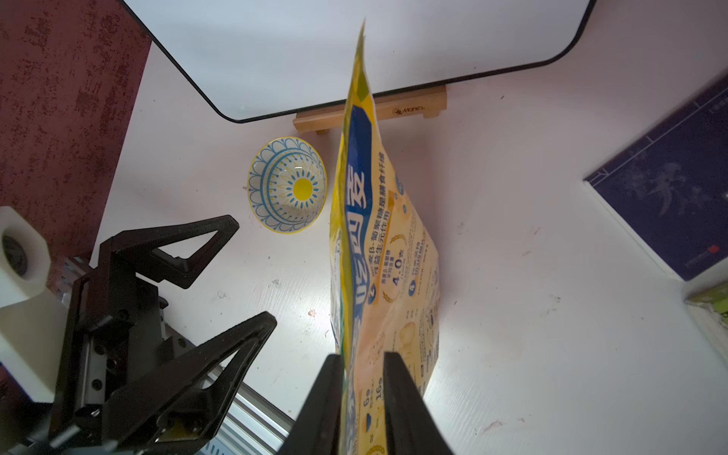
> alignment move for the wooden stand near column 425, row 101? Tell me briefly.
About 7.2 cm right and 7.3 cm up.
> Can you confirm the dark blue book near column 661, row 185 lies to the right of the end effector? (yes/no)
Yes
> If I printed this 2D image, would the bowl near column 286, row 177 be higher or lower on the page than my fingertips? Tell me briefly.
In the 2D image, the bowl near column 286, row 177 appears higher than the fingertips.
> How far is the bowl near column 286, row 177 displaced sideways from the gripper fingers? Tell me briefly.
That's 11.4 cm left.
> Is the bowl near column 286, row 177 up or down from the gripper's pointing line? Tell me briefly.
The gripper should go down.
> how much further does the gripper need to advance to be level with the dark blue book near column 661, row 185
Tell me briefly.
19.8 cm along the approach axis.
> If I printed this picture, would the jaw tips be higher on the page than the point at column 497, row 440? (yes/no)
Yes.
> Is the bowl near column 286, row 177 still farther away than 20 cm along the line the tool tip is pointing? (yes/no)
Yes
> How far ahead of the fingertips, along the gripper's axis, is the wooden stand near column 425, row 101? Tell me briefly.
Something like 25.4 cm.
